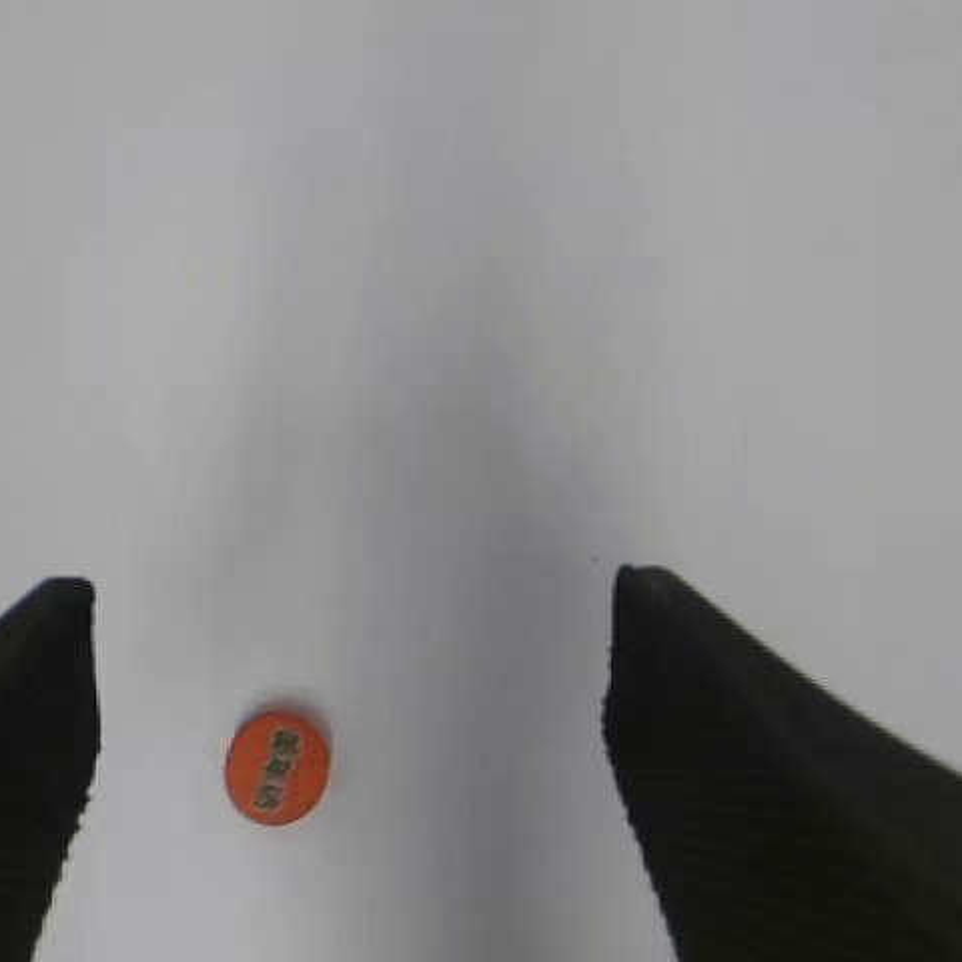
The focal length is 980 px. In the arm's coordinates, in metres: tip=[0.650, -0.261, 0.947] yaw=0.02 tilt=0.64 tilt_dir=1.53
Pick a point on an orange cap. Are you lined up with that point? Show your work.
Orange cap: pixel (279, 760)
Spot straight below the gripper: (321, 656)
Gap right in the image ≈ -0.012 m
Gap up in the image ≈ -0.026 m
Image right, in the arm's axes = (cos(yaw), sin(yaw)) = (cos(0.02), sin(0.02)) = (1.000, 0.020)
Image up, in the arm's axes = (-sin(yaw), cos(yaw)) = (-0.020, 1.000)
Move = gap right · image right + gap up · image up = -0.012 · (1.000, 0.020) + (-0.026) · (-0.020, 1.000) = (-0.011, -0.026) m
Goal = tip + move = (0.650, -0.261) + (-0.011, -0.026) = (0.639, -0.287) m
Length of the move = √((-0.011)² + (-0.026)²) = 0.028 m
Lined up (within 0.02 m)? 0.028 ≥ 0.02, so no
